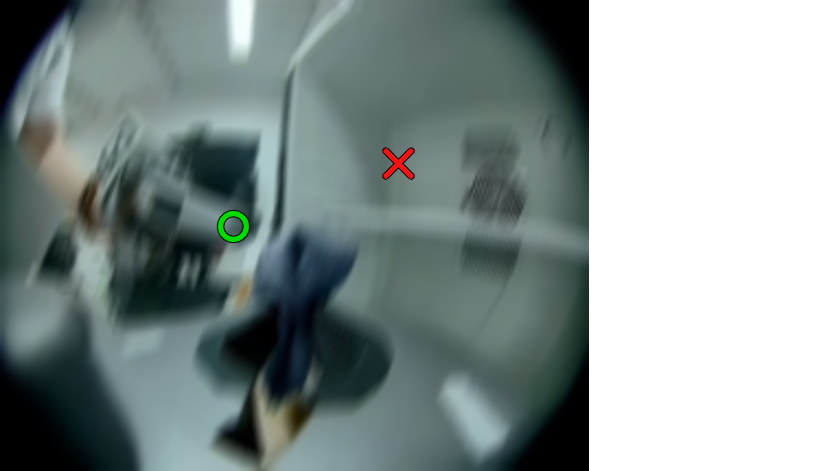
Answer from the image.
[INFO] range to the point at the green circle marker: 4 inches.
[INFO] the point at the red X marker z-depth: 8 inches.
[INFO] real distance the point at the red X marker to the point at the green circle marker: 11 inches.
